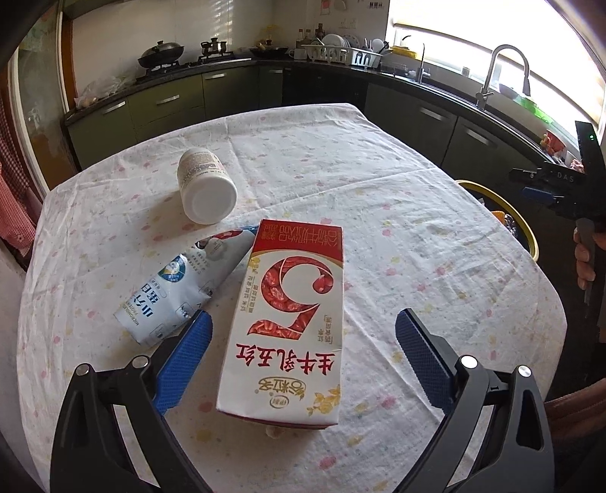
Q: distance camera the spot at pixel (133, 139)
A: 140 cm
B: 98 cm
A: B
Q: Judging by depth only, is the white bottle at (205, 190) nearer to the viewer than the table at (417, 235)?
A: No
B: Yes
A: B
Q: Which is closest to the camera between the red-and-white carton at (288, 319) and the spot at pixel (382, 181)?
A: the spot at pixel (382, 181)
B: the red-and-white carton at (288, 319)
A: B
